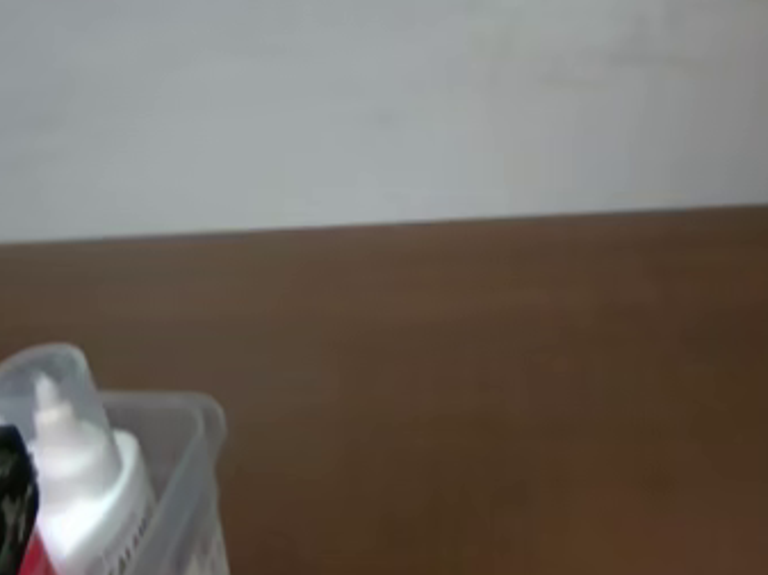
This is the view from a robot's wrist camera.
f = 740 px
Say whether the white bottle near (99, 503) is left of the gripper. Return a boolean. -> true
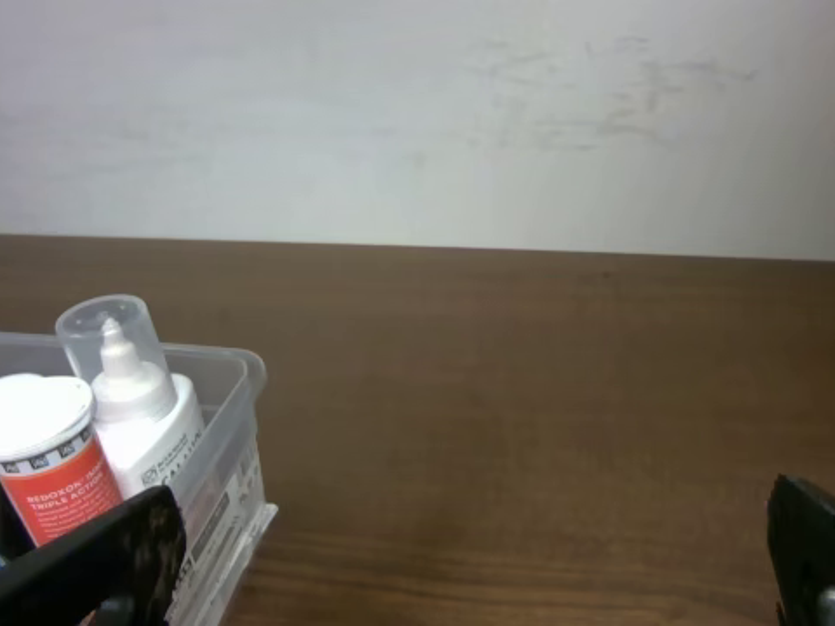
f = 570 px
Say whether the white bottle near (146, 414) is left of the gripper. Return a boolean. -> true
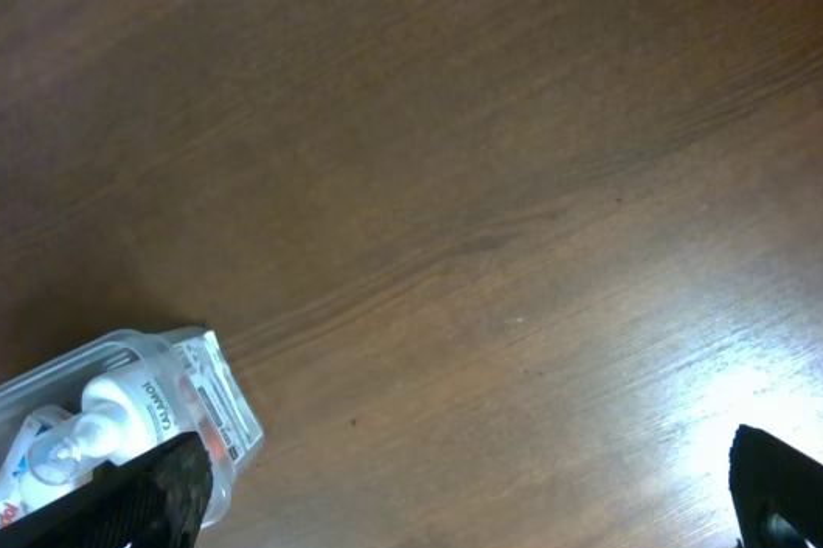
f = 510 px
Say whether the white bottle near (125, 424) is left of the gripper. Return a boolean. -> true
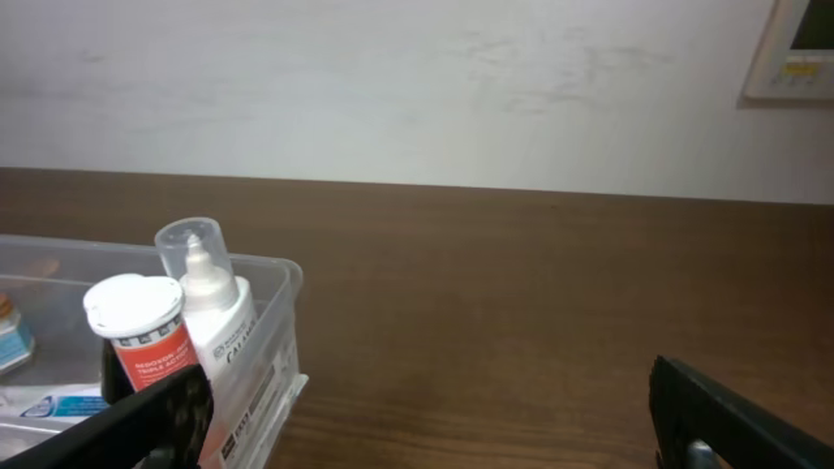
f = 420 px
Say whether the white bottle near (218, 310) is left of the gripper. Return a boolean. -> true
